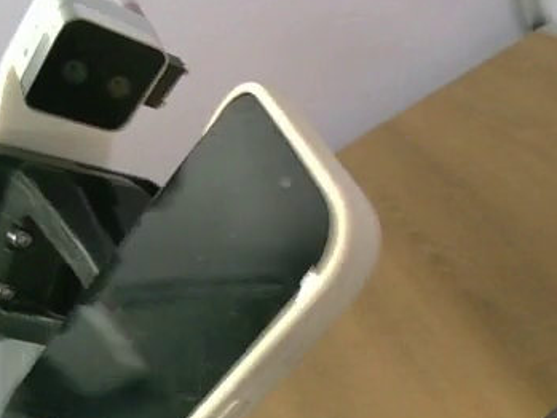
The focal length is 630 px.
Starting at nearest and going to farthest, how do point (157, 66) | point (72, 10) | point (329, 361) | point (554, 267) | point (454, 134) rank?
1. point (72, 10)
2. point (157, 66)
3. point (554, 267)
4. point (329, 361)
5. point (454, 134)

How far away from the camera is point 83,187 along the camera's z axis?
0.24 m

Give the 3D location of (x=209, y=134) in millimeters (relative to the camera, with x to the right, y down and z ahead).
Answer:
(-19, -20, 176)

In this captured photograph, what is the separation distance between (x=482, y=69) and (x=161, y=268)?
66.4 centimetres

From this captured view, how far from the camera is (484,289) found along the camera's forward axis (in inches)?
19.81

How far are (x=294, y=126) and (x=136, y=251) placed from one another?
0.07 metres

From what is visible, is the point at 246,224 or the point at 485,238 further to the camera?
the point at 485,238

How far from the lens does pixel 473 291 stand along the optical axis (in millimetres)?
507

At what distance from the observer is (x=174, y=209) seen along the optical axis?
176mm

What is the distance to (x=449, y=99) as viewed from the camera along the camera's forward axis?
0.73m

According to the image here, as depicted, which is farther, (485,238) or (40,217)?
(485,238)

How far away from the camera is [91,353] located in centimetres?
18.3

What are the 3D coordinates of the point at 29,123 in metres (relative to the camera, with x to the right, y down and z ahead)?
(-0.092, -0.031, 0.236)

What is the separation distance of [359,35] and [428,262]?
32.4 centimetres

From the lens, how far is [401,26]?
76.1 centimetres

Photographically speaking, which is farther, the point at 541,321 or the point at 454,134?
the point at 454,134

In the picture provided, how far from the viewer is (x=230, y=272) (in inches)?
5.70

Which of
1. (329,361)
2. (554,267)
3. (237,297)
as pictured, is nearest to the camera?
(237,297)

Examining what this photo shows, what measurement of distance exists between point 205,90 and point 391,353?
38.4 centimetres

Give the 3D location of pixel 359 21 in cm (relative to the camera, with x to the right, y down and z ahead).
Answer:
(9.6, -22.0, 74.3)

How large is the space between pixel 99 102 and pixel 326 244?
14.7cm

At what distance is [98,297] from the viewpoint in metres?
0.19

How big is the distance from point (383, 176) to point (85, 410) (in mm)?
539
